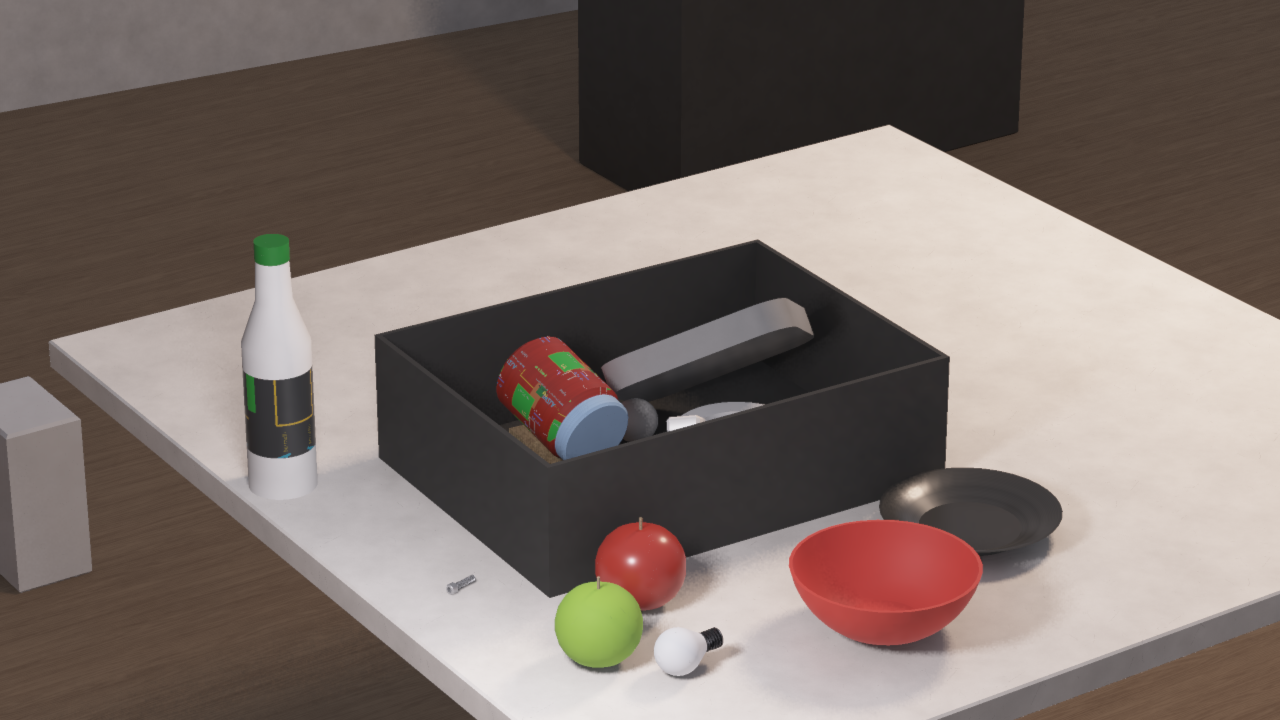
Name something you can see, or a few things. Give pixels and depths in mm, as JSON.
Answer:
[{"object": "jar", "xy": [561, 399], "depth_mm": 3004}, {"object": "bolt", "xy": [459, 584], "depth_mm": 2895}]

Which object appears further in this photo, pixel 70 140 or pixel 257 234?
pixel 70 140

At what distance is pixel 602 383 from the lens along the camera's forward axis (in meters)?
3.026

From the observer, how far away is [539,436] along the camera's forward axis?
3025 millimetres

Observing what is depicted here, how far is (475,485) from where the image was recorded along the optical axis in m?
2.960

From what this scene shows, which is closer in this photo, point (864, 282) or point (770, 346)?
point (770, 346)

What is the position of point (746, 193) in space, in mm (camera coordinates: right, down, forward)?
(111, -173, 3668)

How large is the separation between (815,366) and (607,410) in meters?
0.279

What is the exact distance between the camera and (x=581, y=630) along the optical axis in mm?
2750

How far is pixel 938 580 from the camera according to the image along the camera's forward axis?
2.871 m

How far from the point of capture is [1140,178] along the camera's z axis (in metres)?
5.485

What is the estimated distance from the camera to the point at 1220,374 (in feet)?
10.732

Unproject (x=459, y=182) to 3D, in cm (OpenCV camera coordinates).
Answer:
(-28.1, -27.6, 547.2)

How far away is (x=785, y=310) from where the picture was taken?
3048mm

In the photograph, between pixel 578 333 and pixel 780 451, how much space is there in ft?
0.971

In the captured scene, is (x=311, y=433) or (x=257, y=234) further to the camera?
(x=257, y=234)

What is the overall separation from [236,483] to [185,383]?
213mm

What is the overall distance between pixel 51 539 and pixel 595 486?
5.150 feet
